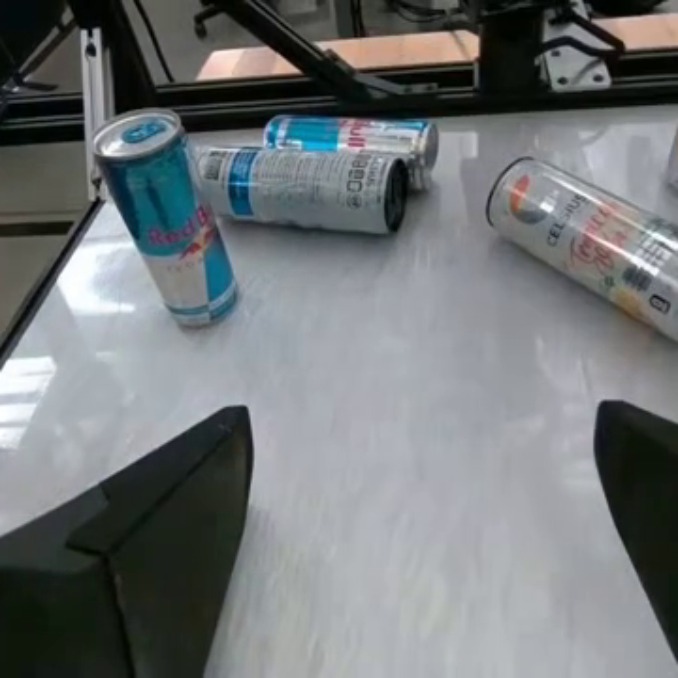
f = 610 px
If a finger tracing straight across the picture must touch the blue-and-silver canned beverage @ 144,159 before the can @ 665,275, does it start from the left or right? left
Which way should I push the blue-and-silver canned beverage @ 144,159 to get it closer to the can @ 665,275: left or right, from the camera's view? right
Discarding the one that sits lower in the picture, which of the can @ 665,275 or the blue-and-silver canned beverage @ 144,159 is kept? the blue-and-silver canned beverage
